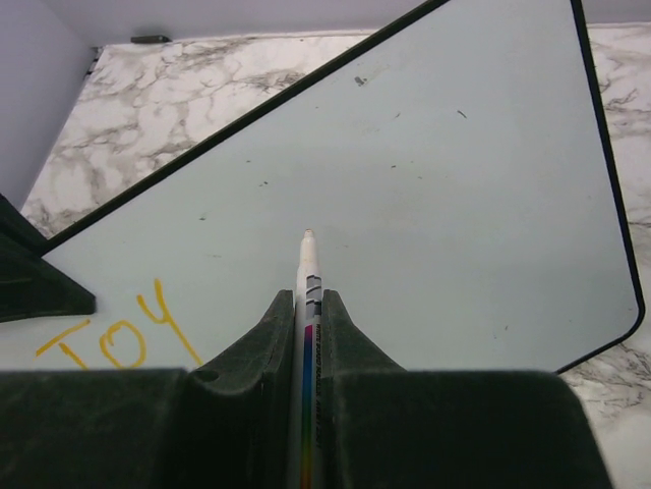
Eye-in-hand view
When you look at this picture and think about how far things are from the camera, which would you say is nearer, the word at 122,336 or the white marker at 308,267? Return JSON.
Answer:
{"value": "white marker"}
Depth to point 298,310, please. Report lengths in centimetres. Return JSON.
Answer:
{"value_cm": 13.0}
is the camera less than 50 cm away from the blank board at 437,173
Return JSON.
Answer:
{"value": true}
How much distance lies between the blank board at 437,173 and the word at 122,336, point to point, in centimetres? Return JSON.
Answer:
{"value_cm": 22.0}
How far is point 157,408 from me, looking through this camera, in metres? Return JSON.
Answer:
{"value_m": 0.034}
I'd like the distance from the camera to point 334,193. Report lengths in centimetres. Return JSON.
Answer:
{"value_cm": 23.1}
